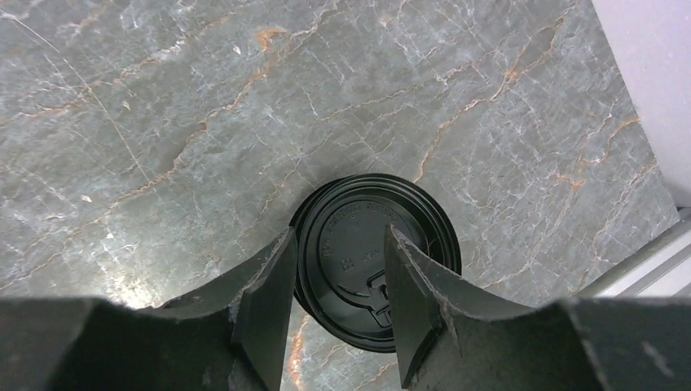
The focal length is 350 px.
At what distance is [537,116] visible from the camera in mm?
271

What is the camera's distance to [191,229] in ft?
0.689

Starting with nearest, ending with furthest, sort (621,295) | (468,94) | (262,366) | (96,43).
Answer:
(262,366)
(96,43)
(468,94)
(621,295)

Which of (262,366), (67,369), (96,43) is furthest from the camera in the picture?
(96,43)

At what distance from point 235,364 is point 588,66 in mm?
340

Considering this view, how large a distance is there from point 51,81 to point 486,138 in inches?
10.88

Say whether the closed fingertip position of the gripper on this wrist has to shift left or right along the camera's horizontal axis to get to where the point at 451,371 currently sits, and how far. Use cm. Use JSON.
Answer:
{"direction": "right", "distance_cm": 2.0}

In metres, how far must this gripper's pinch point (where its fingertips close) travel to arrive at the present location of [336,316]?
0.066

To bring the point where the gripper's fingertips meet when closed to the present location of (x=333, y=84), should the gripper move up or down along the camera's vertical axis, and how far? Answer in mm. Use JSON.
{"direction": "up", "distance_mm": 91}

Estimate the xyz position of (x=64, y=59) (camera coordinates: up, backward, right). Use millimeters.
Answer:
(77, -196, -157)

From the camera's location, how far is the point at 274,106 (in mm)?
223

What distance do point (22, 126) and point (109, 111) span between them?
0.044 metres

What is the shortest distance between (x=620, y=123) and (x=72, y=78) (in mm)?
395

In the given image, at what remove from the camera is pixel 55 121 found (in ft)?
0.638

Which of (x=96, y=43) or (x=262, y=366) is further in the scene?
(x=96, y=43)

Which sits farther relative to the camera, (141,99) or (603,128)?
(603,128)

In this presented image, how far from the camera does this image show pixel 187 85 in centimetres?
21.1

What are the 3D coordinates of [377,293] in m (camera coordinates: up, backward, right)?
(-0.057, -0.208, 0.020)

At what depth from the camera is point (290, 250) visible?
122mm

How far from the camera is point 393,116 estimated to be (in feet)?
0.794

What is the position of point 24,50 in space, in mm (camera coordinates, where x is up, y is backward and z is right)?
(80, -192, -175)

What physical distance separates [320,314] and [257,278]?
110 millimetres

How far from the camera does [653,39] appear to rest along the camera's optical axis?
0.994 feet

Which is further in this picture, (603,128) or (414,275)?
(603,128)

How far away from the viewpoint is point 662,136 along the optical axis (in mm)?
297

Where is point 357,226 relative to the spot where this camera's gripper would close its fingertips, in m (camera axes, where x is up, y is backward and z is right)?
(-0.001, -0.061, 0.010)

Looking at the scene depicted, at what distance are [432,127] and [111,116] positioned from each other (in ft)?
0.663
